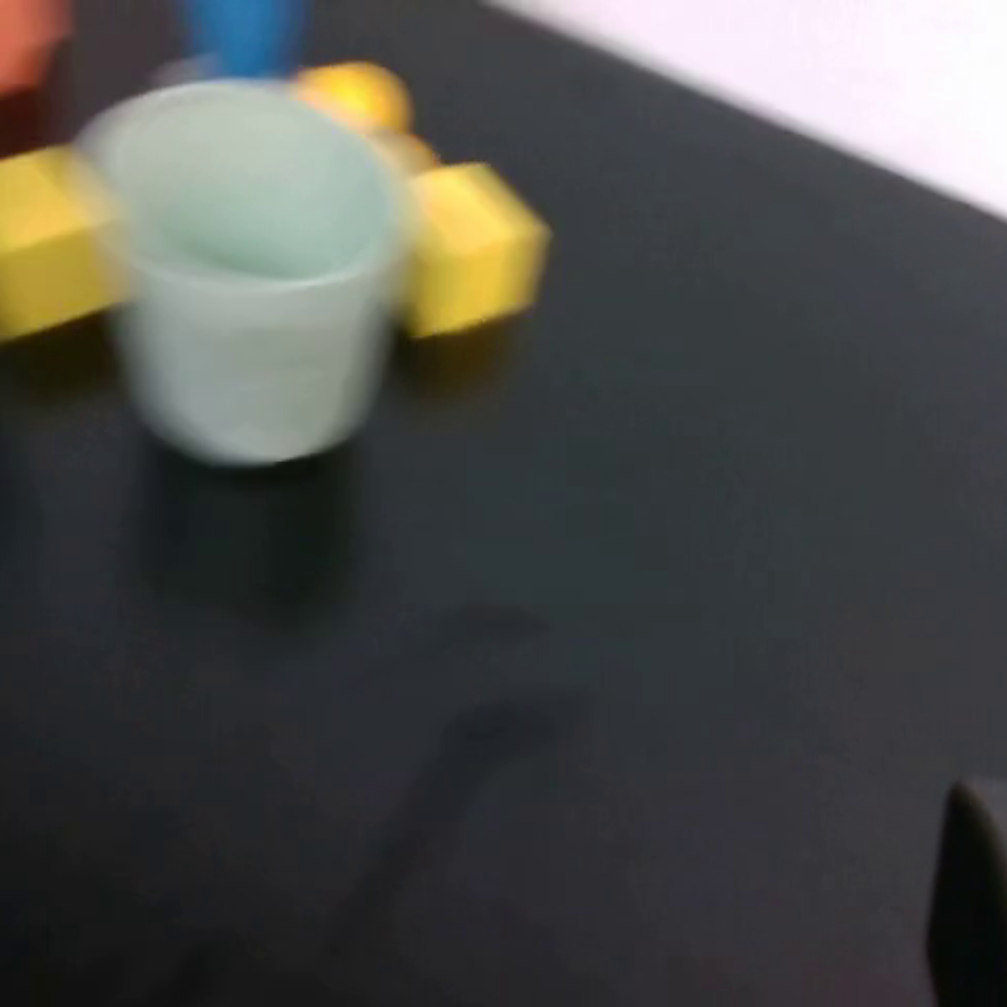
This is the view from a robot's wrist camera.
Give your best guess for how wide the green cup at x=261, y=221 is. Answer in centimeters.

7.5

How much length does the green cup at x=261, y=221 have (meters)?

0.109

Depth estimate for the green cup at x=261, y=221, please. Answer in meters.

0.392

